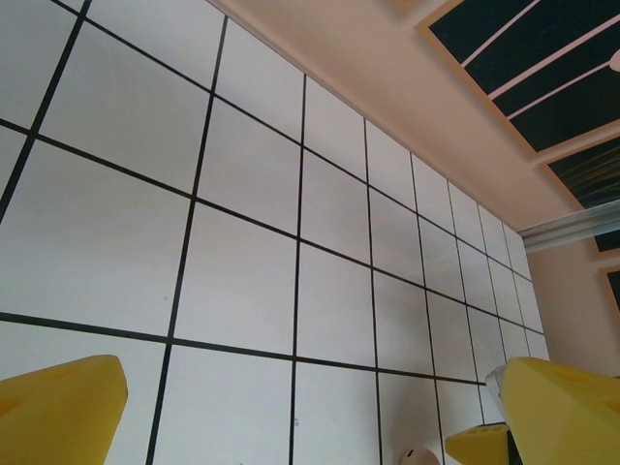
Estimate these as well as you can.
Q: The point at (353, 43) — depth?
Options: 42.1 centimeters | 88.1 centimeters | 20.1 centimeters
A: 42.1 centimeters
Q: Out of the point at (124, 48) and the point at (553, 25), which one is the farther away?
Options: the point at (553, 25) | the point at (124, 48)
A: the point at (553, 25)
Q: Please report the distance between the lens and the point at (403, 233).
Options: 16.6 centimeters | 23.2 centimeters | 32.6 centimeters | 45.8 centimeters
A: 45.8 centimeters
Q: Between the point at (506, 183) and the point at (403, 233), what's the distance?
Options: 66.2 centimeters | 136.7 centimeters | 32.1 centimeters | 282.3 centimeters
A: 32.1 centimeters
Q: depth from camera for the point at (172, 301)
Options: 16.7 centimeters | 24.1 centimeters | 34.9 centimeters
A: 24.1 centimeters
